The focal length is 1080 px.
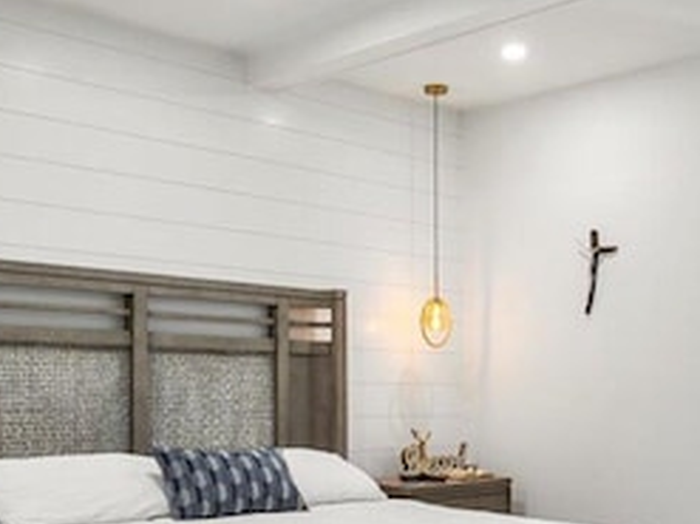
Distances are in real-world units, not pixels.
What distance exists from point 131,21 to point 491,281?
235 centimetres

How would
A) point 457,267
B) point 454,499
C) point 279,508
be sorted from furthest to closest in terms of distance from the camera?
point 457,267 → point 454,499 → point 279,508

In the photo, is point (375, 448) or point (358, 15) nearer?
point (358, 15)

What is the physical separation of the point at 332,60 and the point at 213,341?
53.1 inches

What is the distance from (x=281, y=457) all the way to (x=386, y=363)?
1270 millimetres

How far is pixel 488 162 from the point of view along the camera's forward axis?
19.9 ft

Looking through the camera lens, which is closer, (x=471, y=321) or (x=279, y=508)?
(x=279, y=508)

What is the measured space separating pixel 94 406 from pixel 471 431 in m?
2.33

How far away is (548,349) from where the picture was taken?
5.65 m

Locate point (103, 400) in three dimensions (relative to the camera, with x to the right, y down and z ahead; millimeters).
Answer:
(-1019, 583, 4534)

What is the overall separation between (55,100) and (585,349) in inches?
109

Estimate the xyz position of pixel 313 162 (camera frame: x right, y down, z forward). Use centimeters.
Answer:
(-18, -49, 553)

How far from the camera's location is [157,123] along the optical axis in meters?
4.99

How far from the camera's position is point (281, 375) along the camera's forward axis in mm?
5107

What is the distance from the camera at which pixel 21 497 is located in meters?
3.78

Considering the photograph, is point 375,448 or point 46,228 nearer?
point 46,228

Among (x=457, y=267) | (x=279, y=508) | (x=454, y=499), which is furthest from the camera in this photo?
(x=457, y=267)

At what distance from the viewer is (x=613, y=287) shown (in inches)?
211

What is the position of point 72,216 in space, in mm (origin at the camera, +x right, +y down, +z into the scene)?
(-1158, -180, 4666)

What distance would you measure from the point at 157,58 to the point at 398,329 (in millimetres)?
1853

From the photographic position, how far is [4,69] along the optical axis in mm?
4548

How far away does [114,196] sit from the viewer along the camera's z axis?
4800mm

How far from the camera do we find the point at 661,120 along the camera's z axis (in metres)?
5.21
